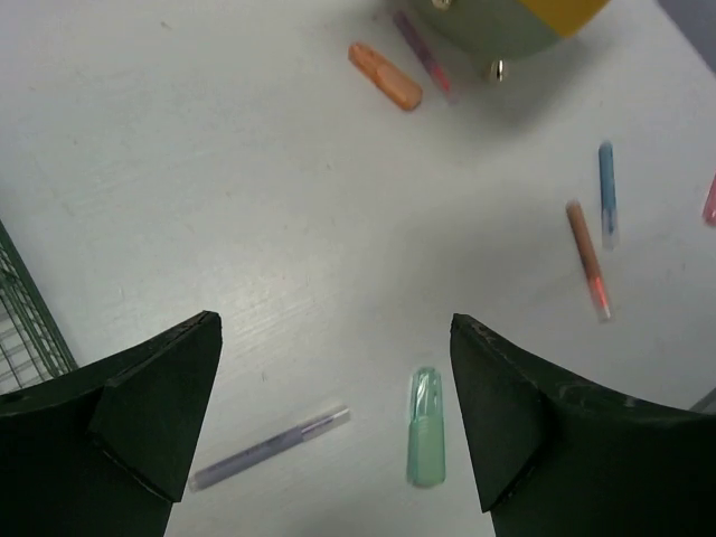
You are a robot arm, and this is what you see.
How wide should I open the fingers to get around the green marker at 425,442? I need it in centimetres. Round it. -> ~3cm
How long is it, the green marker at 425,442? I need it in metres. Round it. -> ~0.09m
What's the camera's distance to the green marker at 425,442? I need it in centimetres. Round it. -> ~33cm
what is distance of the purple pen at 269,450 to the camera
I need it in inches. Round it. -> ~12in
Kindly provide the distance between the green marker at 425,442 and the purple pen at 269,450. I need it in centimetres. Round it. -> ~11cm
